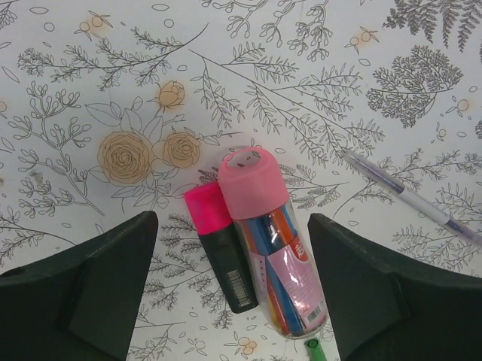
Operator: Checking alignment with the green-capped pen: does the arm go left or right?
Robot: Right, as far as I can tell.
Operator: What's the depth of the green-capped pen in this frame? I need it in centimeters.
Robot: I'd say 25.0 centimeters.
